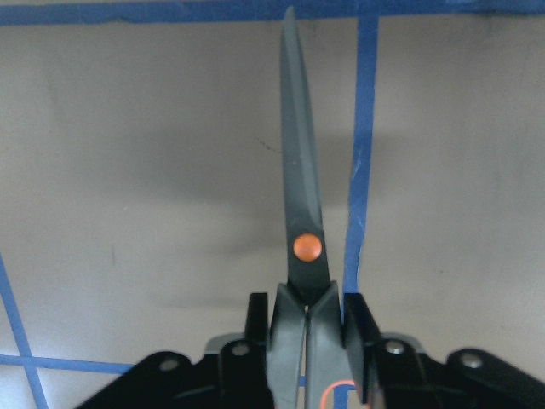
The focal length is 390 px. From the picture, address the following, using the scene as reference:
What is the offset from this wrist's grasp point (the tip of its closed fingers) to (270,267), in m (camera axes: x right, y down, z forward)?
(-0.016, -0.018, 0.087)

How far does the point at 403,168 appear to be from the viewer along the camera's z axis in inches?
8.55

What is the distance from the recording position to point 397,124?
0.688 feet

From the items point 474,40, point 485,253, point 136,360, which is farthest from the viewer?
point 136,360

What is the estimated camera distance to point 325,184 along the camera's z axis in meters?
0.225

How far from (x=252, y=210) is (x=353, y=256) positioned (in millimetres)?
67

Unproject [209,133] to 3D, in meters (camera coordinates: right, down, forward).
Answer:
(-0.037, -0.039, 0.221)

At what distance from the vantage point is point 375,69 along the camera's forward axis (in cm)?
20.2

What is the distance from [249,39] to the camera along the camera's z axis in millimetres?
203

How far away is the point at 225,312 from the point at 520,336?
0.619 feet

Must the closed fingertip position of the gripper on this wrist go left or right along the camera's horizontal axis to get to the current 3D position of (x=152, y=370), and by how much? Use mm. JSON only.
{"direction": "left", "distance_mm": 45}

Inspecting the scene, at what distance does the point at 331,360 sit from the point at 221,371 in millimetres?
61

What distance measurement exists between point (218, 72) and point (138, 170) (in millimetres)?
75

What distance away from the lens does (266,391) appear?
0.294ft

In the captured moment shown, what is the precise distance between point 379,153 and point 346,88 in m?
0.040

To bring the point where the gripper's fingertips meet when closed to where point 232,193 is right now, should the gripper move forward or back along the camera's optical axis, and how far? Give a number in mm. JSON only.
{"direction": "forward", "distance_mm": 72}

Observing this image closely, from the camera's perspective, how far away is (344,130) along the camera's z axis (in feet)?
0.701

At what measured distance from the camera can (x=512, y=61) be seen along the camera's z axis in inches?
7.66

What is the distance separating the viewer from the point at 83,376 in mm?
293

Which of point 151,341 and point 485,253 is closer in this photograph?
point 485,253

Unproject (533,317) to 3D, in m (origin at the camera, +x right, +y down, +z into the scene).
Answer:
(0.158, 0.070, 0.242)

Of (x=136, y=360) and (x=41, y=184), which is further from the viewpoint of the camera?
(x=136, y=360)

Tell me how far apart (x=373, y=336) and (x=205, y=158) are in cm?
14.2

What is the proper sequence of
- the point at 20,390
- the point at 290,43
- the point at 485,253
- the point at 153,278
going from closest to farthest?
the point at 290,43 → the point at 485,253 → the point at 153,278 → the point at 20,390

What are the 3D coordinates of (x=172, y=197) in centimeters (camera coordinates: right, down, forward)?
(-6.2, -0.4, 23.7)

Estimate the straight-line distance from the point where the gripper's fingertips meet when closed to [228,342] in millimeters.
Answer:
52

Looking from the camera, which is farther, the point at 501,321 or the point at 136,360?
the point at 136,360
